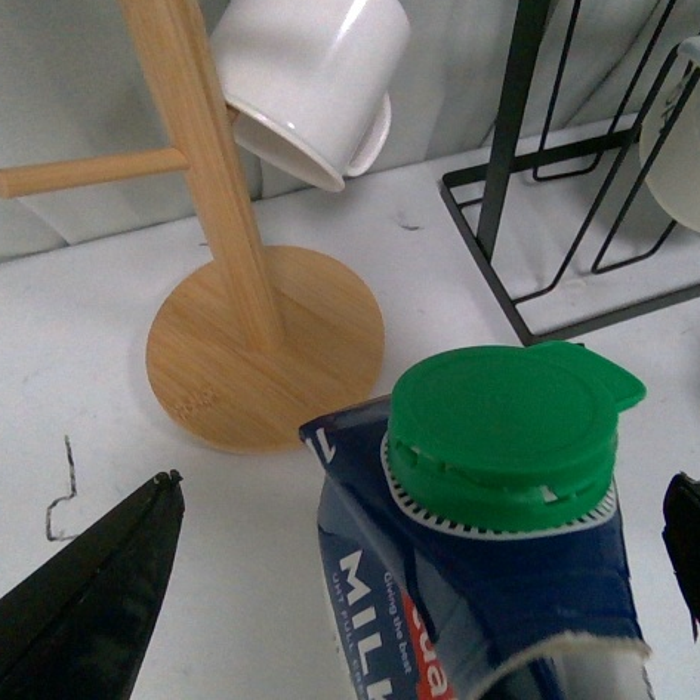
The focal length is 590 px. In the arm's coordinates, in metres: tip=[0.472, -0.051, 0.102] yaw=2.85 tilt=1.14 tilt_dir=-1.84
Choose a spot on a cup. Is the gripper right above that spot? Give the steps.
Cup: at (307, 59)
Spot straight below the gripper: (410, 478)
Gap right in the image ≈ -0.028 m
Gap up in the image ≈ 0.156 m
Image right, in the arm's axes = (cos(yaw), sin(yaw)) = (cos(2.85), sin(2.85)) = (-0.958, 0.287)
Image up, in the arm's axes = (-sin(yaw), cos(yaw)) = (-0.287, -0.958)
Move = gap right × image right + gap up × image up = -0.028 × (-0.958, 0.287) + 0.156 × (-0.287, -0.958) = (-0.018, -0.157) m
New position = tip + move = (0.472, -0.051) + (-0.018, -0.157) = (0.454, -0.208) m
Distance to move = √((-0.018)² + (-0.157)²) = 0.158 m
Lined up (within 0.02 m)? 0.158 ≥ 0.02, so no
